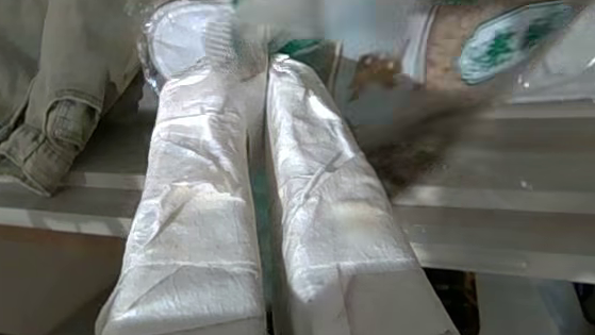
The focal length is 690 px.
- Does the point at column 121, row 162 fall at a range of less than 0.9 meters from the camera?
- yes
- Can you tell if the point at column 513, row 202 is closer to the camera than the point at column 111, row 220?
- yes
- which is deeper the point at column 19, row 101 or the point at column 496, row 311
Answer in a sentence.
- The point at column 496, row 311 lies farther out.
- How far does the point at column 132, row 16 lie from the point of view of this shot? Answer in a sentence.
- The depth is 0.656 meters.
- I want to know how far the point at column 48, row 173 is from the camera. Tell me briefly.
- Close to 0.684 meters.
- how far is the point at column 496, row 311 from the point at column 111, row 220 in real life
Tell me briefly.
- Best guess: 0.557 meters.
